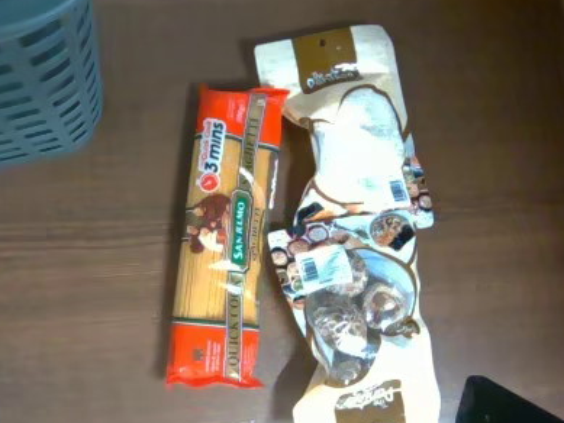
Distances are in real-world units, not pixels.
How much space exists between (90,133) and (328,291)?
0.279 meters

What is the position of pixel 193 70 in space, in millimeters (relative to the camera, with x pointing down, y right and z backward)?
(-155, -98, -513)

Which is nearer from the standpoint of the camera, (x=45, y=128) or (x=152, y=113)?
(x=45, y=128)

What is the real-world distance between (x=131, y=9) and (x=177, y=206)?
23.2cm

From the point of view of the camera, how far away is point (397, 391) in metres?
0.464

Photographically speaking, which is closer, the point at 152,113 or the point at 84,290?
the point at 84,290

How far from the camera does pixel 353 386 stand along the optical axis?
44.4 centimetres

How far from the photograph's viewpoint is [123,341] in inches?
17.12

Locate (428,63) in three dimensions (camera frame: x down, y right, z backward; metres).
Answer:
(-0.175, 0.171, -0.582)

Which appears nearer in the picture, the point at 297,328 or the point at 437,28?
the point at 297,328

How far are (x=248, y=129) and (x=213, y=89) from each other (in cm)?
7.8

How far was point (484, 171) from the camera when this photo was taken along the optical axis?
22.29 inches

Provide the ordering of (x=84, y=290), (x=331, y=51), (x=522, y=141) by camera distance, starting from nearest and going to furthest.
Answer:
1. (x=84, y=290)
2. (x=331, y=51)
3. (x=522, y=141)

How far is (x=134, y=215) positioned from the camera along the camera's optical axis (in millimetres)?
463

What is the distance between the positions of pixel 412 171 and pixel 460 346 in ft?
0.628

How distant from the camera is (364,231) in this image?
490mm

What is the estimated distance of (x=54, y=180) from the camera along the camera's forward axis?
45.2 centimetres

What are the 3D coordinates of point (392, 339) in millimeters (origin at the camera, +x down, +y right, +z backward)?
(124, 105, -466)

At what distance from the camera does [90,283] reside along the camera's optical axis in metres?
0.439

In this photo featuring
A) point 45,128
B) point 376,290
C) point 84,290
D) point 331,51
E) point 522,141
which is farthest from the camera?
point 522,141

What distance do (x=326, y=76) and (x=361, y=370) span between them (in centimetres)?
30.7

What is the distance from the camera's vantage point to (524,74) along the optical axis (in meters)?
0.609

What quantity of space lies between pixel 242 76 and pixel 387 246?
0.241 meters
